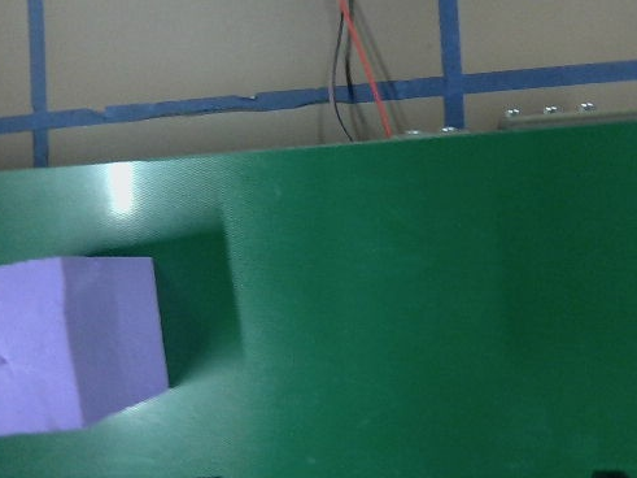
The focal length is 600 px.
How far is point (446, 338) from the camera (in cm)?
24.2
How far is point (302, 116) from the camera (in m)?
0.324
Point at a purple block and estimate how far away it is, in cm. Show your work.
Location: (47, 350)
Edge pixels: (39, 260), (57, 431)
Span in pixels = √((57 − 39)² + (431 − 260)²) = 172 px
Actual span ≈ 6.2 cm
Distance = focal length × actual span / span in pixels = 600 × 6.2 / 172 = 21.6 cm
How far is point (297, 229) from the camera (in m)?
0.251
